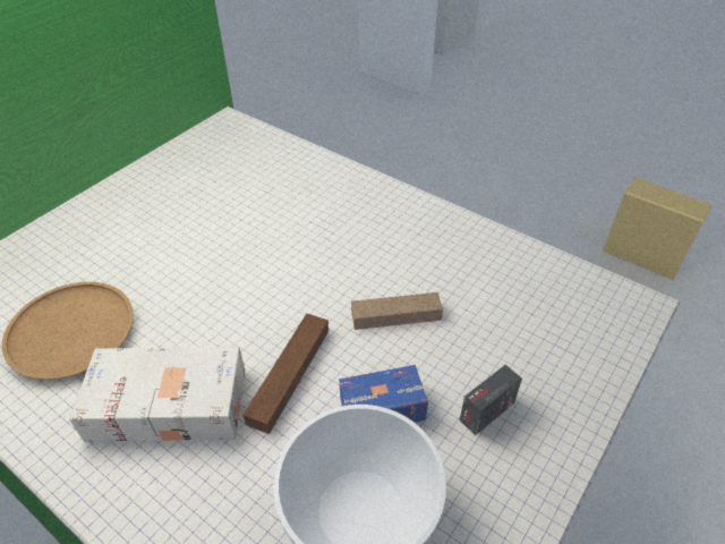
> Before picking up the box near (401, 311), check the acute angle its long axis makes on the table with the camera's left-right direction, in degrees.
around 8°
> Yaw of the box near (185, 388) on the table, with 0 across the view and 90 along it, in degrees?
around 1°
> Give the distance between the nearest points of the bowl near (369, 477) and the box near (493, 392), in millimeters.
around 62 mm
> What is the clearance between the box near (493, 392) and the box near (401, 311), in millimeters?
around 100 mm
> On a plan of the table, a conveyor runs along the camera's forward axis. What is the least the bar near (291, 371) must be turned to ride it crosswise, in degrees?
around 68°
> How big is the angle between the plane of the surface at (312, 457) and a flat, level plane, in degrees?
around 61°
